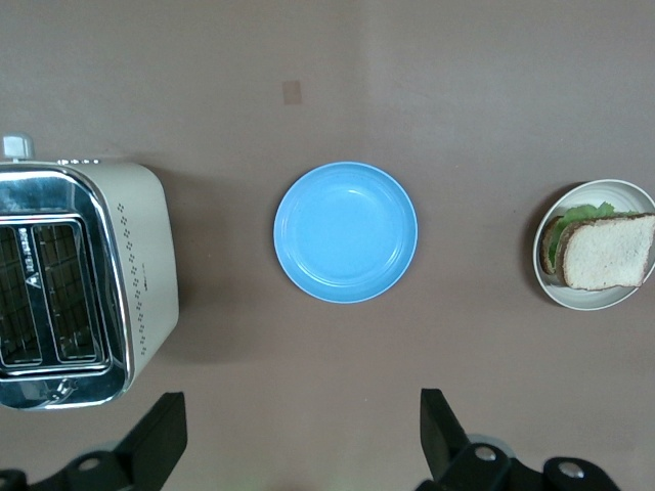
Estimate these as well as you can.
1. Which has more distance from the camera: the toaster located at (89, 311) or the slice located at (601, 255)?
the slice
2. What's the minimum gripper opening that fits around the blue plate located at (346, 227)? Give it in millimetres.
199 mm
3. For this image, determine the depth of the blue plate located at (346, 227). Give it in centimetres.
56.0 cm
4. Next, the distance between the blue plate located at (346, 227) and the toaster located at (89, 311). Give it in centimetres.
32.5 cm
